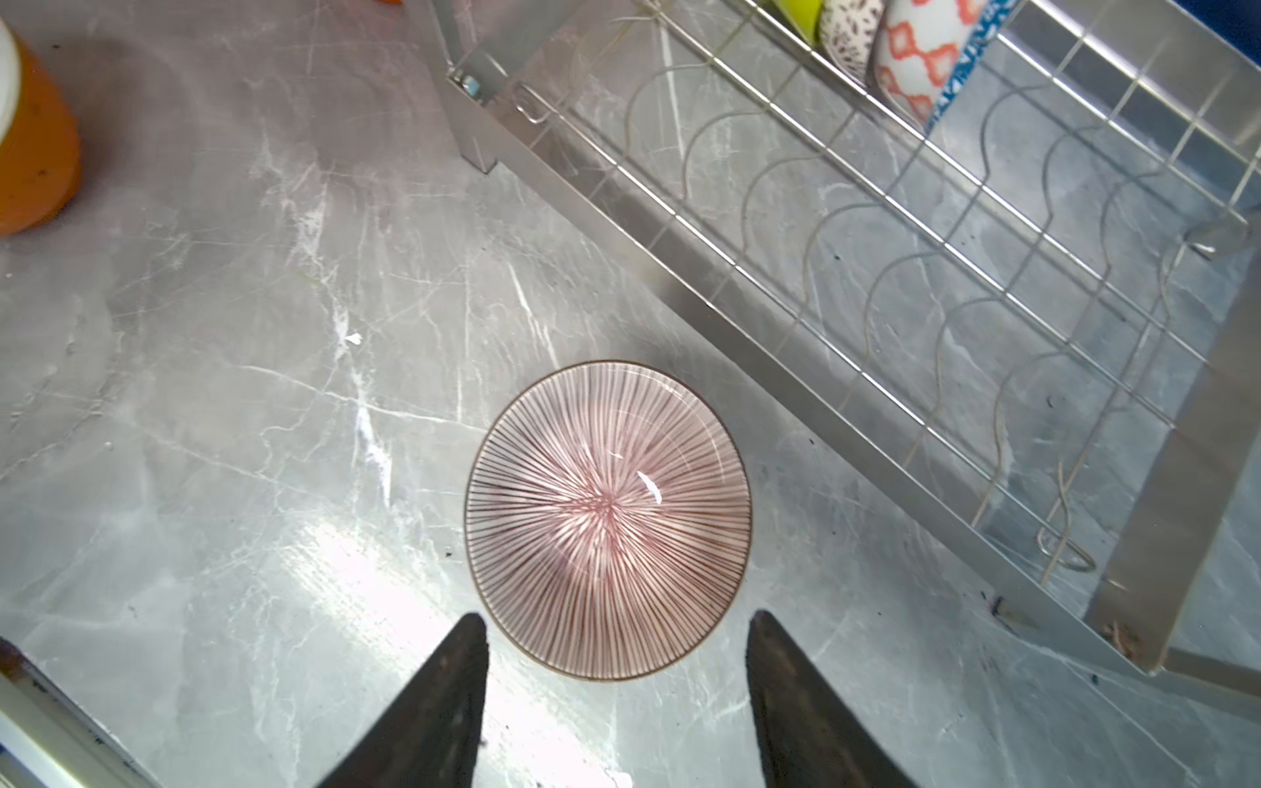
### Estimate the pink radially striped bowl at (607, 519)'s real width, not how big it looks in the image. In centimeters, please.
12.3 cm or so.

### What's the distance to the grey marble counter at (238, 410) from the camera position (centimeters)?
Somewhere near 22.9 cm.

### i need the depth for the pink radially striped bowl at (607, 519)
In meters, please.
About 0.224 m.

